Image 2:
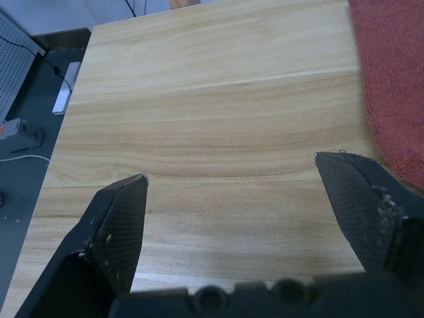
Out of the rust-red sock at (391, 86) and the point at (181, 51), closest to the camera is the rust-red sock at (391, 86).
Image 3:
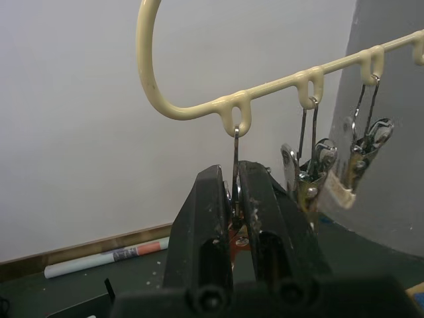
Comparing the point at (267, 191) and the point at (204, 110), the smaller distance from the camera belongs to the point at (267, 191).
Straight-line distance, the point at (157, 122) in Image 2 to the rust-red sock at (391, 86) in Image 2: 6.4 inches.
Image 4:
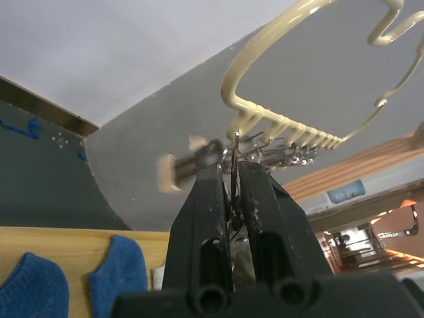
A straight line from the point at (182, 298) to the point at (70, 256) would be 10.7 inches long.
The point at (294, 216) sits 2.7 inches from the camera.
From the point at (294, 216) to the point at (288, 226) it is 0.2 inches.
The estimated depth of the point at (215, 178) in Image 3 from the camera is 3.5 inches.
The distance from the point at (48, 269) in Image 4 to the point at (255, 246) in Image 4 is 9.9 inches.
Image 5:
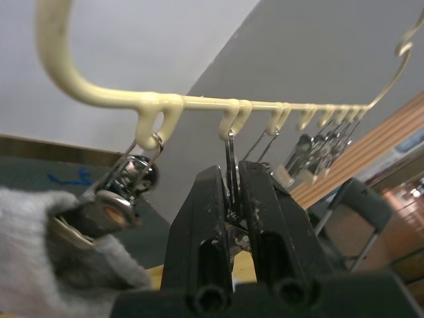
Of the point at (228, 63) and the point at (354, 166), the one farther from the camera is the point at (228, 63).
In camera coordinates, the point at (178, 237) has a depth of 2.7 inches.
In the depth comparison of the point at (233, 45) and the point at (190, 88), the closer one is the point at (233, 45).
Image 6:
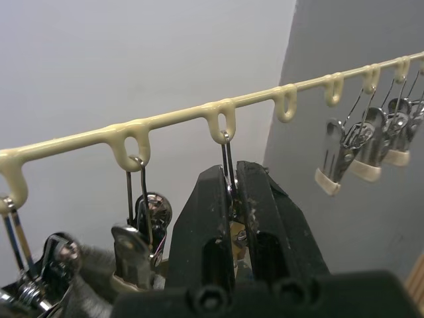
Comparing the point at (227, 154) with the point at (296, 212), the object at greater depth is the point at (227, 154).
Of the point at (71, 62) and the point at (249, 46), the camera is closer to the point at (71, 62).
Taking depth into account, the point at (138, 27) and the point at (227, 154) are 25.2 inches apart.
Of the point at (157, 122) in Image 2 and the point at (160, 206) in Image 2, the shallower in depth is the point at (160, 206) in Image 2.
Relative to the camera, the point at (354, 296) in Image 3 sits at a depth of 1.8 inches.
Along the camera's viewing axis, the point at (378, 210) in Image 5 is 40.3 inches out.
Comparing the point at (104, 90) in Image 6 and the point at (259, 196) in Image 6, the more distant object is the point at (104, 90) in Image 6.
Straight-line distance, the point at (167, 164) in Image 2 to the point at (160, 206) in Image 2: 1.2 inches.
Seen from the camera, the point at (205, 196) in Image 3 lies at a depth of 3.1 inches.
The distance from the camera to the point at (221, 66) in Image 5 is 36.6 inches.
